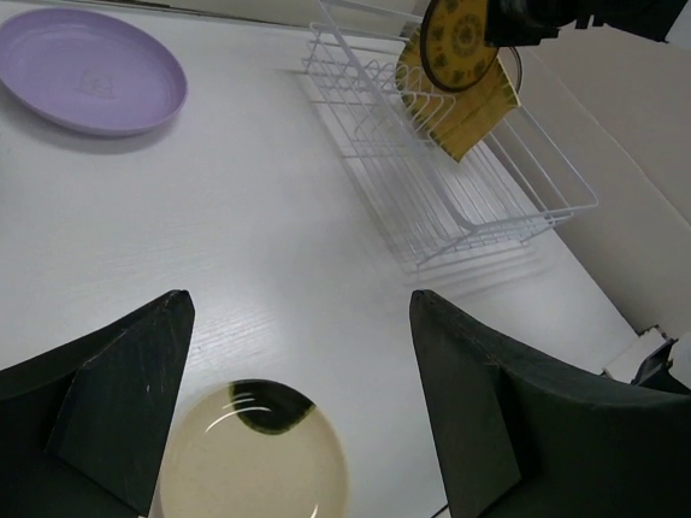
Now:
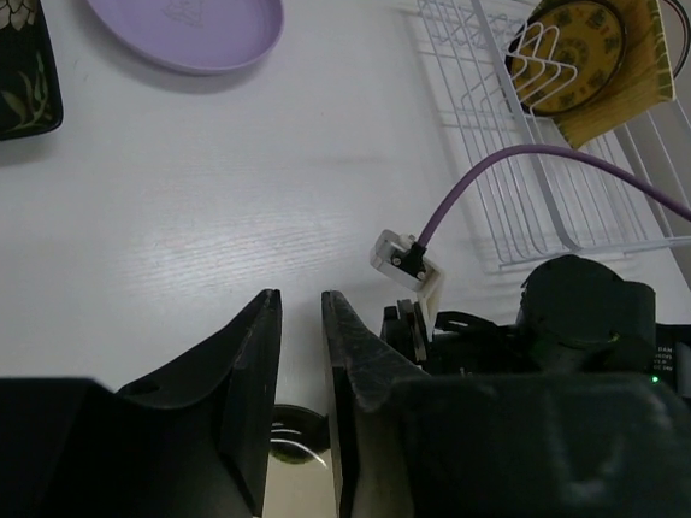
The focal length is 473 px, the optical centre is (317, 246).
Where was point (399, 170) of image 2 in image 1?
[312, 197]
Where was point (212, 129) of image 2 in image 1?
[136, 181]
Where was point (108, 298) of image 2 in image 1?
[57, 339]
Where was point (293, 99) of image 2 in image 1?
[206, 149]
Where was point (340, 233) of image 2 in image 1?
[269, 255]
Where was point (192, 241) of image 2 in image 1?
[131, 278]
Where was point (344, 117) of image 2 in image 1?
[255, 159]
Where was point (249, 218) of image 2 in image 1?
[183, 252]
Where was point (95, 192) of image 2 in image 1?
[31, 246]
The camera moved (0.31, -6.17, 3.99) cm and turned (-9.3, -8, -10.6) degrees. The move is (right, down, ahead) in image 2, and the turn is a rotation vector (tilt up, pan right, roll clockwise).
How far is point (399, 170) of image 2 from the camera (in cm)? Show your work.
In image 1: (312, 197)
Lens distortion: small
Corrected for the turn = (312, 197) rotated by (9.3, 8, 10.6) degrees = (396, 123)
Shift in y = 123 - 170 = -47 px
Pixels from centre = 123 - 246 = -123 px
Depth = (focal length * move down - pixels from centre * move ahead) / shift = (473 * (-6.17) - (-123) * 3.99) / (-47) = (-2918.41 - (-490.77)) / (-47) = -2427.64 / (-47) = 51.7 cm
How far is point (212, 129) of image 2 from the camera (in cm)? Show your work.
In image 1: (136, 181)
Lens distortion: small
Corrected for the turn = (136, 181) rotated by (9.3, 8, 10.6) degrees = (224, 78)
Shift in y = 78 - 129 = -51 px
Pixels from centre = 78 - 246 = -168 px
Depth = (focal length * move down - pixels from centre * move ahead) / shift = (473 * (-6.17) - (-168) * 3.99) / (-51) = (-2918.41 - (-670.32)) / (-51) = -2248.09 / (-51) = 44.1 cm
